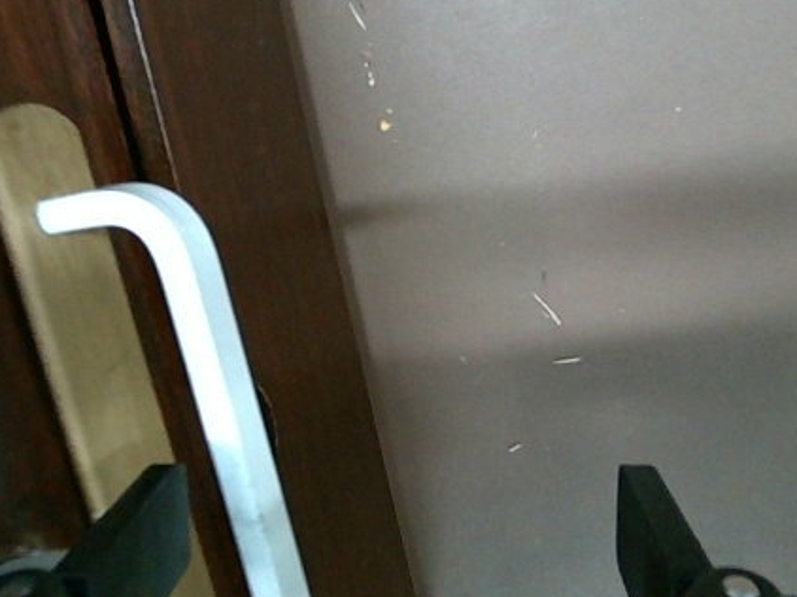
- In which direction and by how much should the end effector translate sideways to align with the white handle near (144, 208)? Use millimeters. Reply in plain English.
- 52 mm left, approximately.
